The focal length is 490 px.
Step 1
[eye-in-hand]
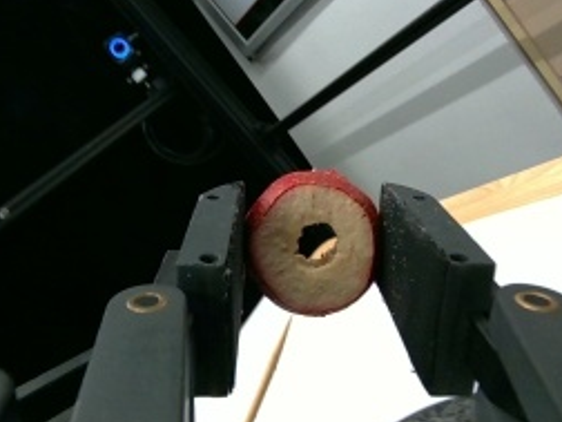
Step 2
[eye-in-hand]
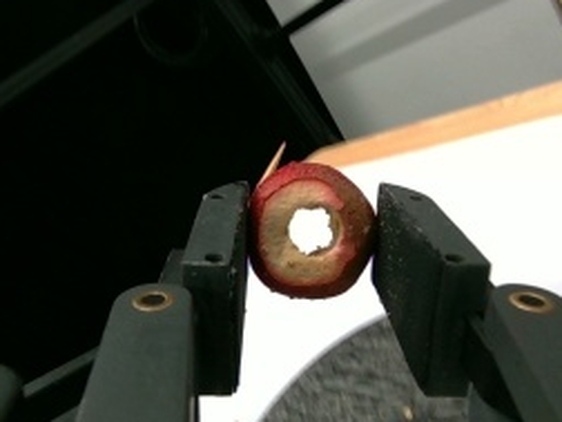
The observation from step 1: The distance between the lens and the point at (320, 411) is 374 mm.
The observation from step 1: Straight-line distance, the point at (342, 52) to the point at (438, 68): 305 mm.
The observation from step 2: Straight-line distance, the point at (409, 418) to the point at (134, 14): 1423 mm.
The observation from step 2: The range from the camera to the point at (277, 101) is 1583 mm.
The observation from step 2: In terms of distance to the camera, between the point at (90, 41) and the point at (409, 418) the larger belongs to the point at (90, 41).
